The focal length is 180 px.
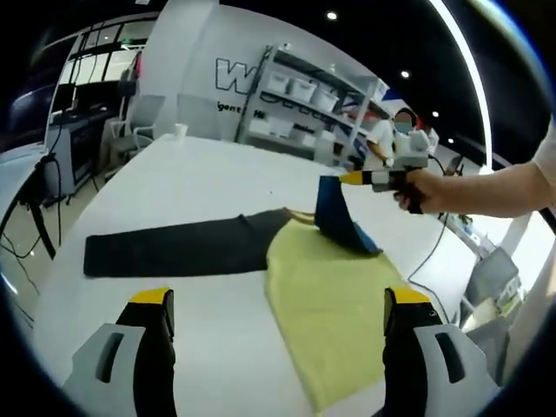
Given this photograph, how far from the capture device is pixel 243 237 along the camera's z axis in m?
0.337

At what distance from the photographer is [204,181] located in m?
0.485

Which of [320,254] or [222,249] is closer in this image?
[222,249]

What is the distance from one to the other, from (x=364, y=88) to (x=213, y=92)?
2345mm

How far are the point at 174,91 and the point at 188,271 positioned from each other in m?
2.551

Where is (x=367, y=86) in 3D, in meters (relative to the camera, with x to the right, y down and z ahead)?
(1.395, -1.971, 2.272)

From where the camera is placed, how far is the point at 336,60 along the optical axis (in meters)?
2.234

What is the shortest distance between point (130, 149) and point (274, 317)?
1920mm

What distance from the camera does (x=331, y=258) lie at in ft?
1.209

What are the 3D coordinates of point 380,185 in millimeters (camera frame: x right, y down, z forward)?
(178, -41, 300)

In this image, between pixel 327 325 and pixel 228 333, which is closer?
pixel 228 333

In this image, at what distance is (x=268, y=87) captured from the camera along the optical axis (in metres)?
1.794

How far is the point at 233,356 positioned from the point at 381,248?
0.491 m

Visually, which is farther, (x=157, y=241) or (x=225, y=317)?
(x=157, y=241)

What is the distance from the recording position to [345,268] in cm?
35.7

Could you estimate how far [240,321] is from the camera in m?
0.198

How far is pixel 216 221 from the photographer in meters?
0.351

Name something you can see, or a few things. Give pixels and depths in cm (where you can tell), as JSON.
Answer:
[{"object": "cable", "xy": [430, 252]}, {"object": "person", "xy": [382, 139], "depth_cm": 147.3}, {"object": "shelf rack", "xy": [304, 91], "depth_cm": 188.7}, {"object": "white table", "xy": [200, 177], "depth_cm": 49.4}, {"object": "paper cup", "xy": [180, 131], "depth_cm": 71.6}]
